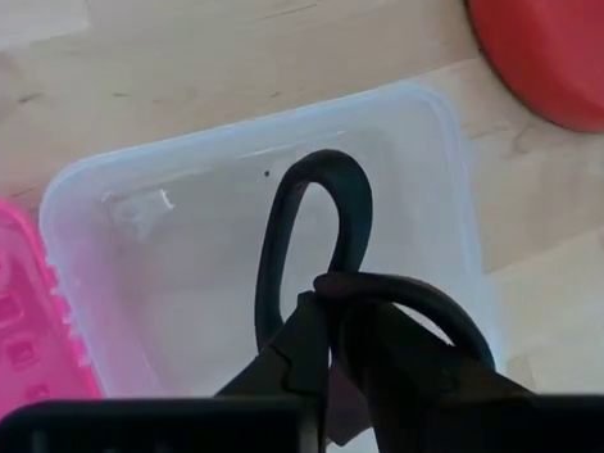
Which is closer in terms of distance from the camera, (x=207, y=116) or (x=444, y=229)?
(x=207, y=116)

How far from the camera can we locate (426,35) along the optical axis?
0.18m

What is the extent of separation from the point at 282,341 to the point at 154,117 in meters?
0.11

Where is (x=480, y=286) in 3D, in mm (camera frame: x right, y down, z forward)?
(83, 28, 192)

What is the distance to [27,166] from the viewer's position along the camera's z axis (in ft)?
0.48

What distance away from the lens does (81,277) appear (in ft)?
0.50

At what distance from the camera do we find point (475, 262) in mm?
190

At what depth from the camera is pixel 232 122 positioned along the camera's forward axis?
160mm

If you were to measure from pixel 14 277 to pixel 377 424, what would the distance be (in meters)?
0.14

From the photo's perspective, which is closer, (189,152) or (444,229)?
(189,152)

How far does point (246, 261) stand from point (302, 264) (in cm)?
2.2

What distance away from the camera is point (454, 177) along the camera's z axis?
182 mm

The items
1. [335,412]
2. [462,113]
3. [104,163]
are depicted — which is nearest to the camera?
[335,412]

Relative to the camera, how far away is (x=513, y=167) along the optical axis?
193 mm

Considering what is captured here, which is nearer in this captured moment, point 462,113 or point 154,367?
point 154,367

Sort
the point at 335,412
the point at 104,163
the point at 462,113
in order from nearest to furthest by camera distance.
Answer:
the point at 335,412 < the point at 104,163 < the point at 462,113

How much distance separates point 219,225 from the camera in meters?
0.16

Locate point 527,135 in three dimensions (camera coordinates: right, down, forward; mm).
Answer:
(105, -42, 193)

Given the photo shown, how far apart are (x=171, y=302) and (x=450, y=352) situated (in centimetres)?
11.7

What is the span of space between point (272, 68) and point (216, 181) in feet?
0.16

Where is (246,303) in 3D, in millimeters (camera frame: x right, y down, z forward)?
(-22, 31, 167)

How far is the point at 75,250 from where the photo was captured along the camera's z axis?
5.90 inches
